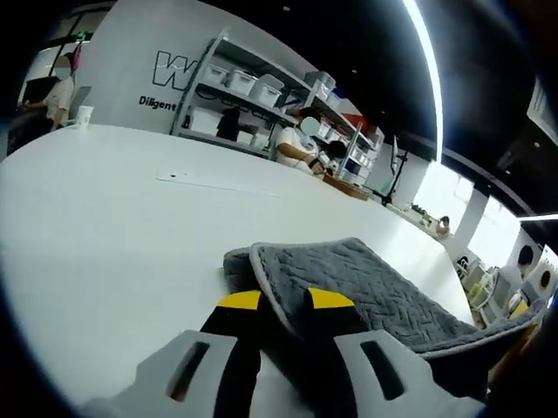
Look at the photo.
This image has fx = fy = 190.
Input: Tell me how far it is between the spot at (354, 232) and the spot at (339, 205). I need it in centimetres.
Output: I get 25.7 centimetres.
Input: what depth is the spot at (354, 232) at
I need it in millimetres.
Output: The depth is 409 millimetres.
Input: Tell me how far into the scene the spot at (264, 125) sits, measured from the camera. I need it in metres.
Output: Maybe 2.770 metres.
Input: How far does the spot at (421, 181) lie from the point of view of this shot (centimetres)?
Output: 456.9 centimetres from the camera.
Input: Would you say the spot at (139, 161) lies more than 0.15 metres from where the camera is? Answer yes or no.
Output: yes
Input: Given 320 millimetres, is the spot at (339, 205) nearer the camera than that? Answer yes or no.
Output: no
